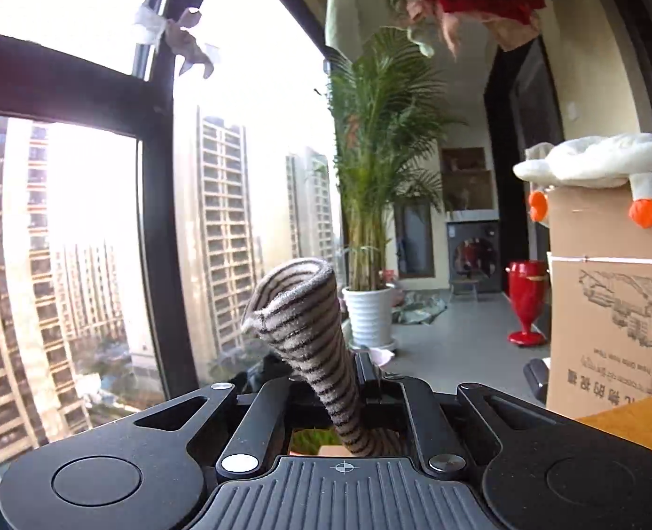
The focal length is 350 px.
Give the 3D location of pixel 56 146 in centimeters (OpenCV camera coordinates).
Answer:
(-64.6, -28.7, 61.9)

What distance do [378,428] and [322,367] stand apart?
29 millimetres

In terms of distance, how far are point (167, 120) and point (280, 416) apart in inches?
37.61

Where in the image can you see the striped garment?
[304,332]

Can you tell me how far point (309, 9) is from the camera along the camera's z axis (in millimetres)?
1802

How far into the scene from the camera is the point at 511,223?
11.814 feet

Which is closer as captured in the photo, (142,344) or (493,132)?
(142,344)

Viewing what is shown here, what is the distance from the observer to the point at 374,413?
9.3cm

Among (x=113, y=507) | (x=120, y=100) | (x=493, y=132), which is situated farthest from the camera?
(x=493, y=132)

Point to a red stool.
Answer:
(525,299)

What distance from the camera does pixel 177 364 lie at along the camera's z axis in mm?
889

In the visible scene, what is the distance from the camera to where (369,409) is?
0.093m

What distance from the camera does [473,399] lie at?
84 millimetres

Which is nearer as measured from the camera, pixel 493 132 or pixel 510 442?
pixel 510 442

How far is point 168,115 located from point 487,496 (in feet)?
3.279

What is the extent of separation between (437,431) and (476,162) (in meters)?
4.350

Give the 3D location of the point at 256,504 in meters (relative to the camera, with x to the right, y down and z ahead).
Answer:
(-0.012, 0.039, 0.048)

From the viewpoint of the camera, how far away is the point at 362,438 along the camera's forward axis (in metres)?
0.093

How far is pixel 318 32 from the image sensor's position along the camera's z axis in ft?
6.445
